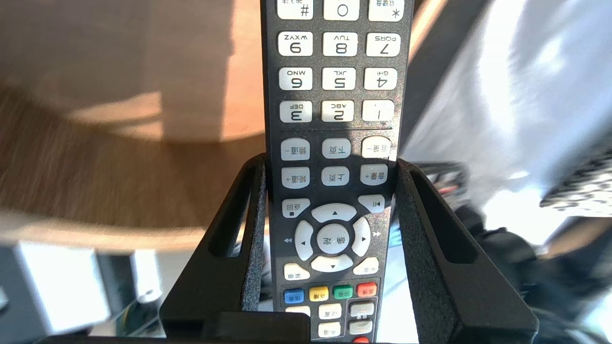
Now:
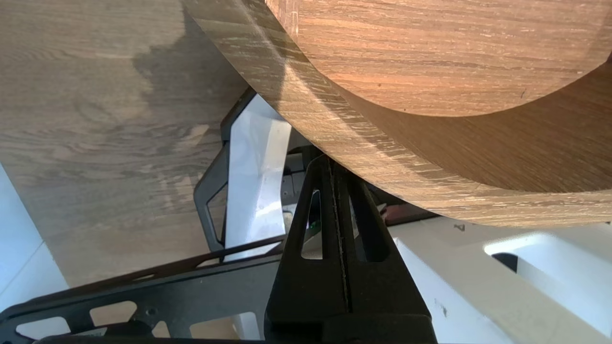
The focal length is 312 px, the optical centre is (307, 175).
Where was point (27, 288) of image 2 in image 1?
out of view
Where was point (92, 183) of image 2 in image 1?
out of view
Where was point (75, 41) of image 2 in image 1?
out of view
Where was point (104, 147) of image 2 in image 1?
out of view
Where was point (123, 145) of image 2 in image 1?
out of view
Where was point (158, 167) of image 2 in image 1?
out of view
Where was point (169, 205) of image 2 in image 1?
out of view
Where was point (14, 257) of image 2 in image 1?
out of view
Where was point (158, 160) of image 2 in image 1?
out of view
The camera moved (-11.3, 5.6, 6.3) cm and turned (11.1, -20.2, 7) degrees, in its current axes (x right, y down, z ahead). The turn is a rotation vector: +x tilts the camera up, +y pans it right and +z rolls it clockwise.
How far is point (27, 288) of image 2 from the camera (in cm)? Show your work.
In image 1: out of view, so can't triangulate
Depth by eye ≈ 66.6 cm
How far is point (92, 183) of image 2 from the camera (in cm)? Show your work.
In image 1: out of view, so can't triangulate
Depth by eye ≈ 68.8 cm
